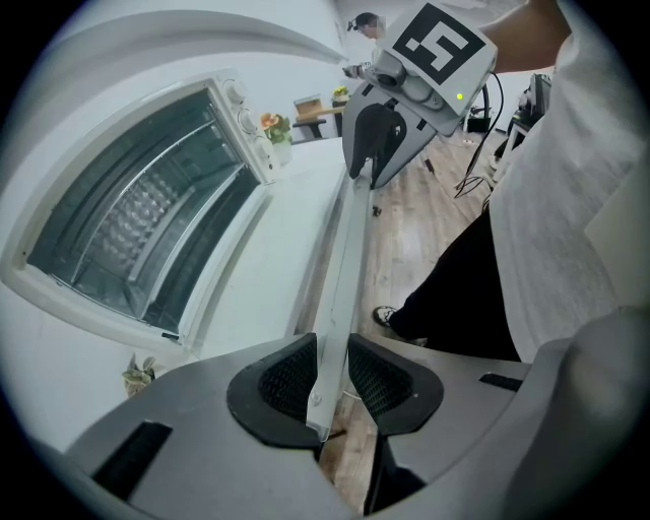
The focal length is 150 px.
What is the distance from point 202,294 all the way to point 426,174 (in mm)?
1963

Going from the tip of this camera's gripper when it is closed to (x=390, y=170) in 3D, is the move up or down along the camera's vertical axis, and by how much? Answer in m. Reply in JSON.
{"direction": "up", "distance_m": 0.156}

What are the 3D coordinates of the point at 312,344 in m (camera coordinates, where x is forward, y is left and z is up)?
(0.094, 0.012, -0.055)

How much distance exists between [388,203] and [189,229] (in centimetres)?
136.9

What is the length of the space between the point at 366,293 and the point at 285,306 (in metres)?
0.803

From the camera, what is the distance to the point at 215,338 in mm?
175

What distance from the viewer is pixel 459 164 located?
1.395 m

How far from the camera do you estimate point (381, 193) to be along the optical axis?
4.368 feet

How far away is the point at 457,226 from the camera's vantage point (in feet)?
3.295

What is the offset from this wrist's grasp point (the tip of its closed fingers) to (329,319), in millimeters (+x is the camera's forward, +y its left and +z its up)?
(7, 9, 8)

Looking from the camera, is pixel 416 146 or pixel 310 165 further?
pixel 310 165

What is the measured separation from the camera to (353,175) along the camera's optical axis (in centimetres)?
18.0

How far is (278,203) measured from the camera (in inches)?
11.69

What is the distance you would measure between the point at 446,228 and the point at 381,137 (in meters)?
1.214

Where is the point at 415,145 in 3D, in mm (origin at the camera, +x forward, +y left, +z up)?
(123, -87, 118)

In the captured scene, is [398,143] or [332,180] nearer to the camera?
[398,143]

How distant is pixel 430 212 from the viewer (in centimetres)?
112.0

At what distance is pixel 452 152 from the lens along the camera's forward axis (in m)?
1.539

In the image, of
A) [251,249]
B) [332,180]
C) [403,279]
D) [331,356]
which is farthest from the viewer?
[403,279]

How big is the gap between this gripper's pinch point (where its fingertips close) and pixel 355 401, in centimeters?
86.9

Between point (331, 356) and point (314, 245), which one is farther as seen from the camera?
point (314, 245)

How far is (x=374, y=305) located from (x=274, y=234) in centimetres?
78.3

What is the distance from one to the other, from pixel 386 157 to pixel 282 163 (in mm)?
350

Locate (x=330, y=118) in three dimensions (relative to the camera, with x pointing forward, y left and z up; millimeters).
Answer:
(1117, -2, 1324)

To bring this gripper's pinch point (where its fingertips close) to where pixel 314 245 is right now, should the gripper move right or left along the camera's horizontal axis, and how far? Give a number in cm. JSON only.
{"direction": "left", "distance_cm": 3.1}

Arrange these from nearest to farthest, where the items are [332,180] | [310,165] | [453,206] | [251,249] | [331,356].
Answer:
[331,356], [251,249], [332,180], [310,165], [453,206]

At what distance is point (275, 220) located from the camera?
0.270 meters
